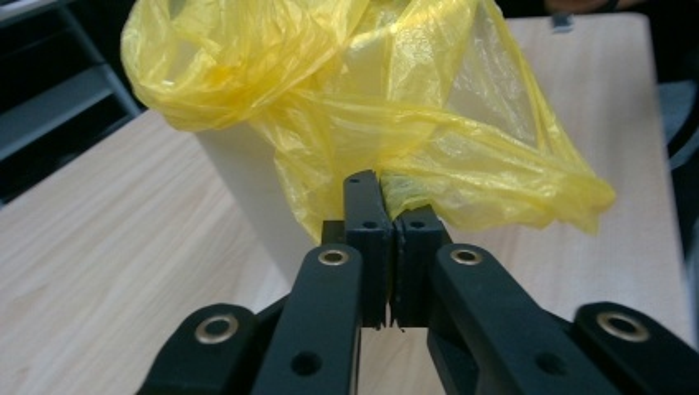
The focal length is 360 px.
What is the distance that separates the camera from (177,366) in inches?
1.98

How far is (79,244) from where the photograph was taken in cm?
32.3

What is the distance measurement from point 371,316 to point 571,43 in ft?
1.507

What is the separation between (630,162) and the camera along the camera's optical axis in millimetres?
262

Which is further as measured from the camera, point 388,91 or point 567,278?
point 567,278

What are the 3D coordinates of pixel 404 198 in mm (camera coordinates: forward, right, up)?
(96, 15, 0)

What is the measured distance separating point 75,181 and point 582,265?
19.75 inches

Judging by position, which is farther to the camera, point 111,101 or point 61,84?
point 111,101

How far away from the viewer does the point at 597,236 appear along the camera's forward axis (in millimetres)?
222

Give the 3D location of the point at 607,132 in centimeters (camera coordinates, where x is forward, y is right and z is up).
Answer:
(28.9, 21.0, 5.3)

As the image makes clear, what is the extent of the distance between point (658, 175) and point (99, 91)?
2.268 m

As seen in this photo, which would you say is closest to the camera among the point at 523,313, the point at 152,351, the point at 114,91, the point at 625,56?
the point at 523,313

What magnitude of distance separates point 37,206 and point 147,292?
237 millimetres

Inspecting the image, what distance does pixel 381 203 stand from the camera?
9.2 cm

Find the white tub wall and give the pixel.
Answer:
(248, 190)

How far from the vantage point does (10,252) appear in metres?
0.335

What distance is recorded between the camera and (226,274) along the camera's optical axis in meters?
0.262

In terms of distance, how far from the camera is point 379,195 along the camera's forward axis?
96 mm
